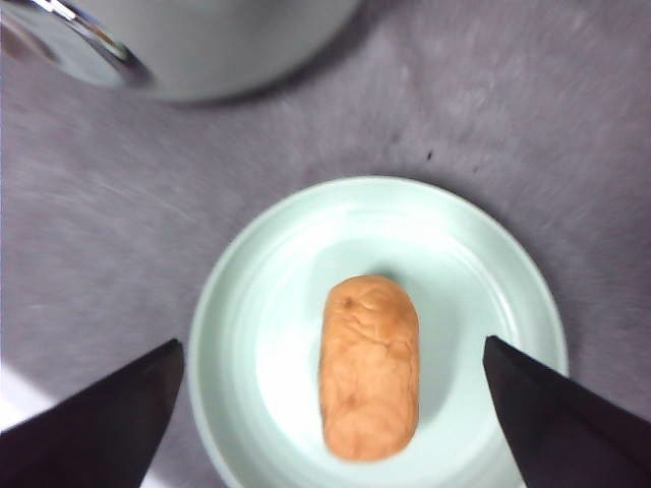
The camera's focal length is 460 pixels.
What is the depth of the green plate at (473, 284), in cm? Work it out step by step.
True span ≈ 19.9 cm
Edge pixels: (191, 332), (561, 332)
Span in pixels = 561 − 191 = 370 px
Distance from the camera = focal length × true span / span in pixels = 460 × 19.9 / 370 = 24.7 cm
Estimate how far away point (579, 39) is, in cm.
28.0
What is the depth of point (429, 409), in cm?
25.5
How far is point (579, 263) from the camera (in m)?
0.260
